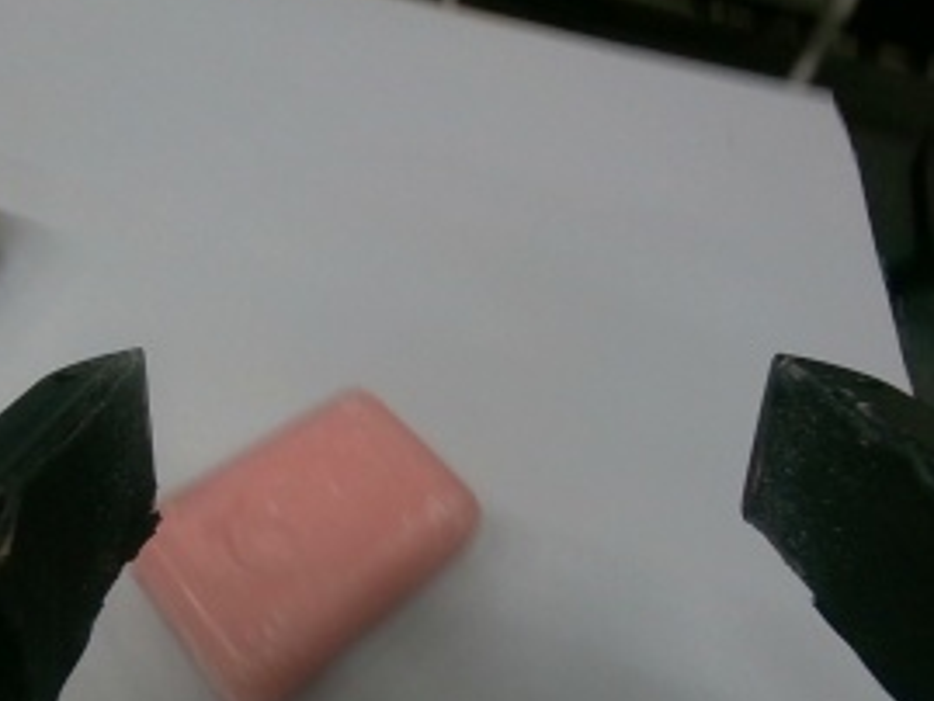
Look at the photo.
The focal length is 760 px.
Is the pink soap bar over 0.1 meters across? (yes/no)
No
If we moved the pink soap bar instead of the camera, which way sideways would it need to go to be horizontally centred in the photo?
Right
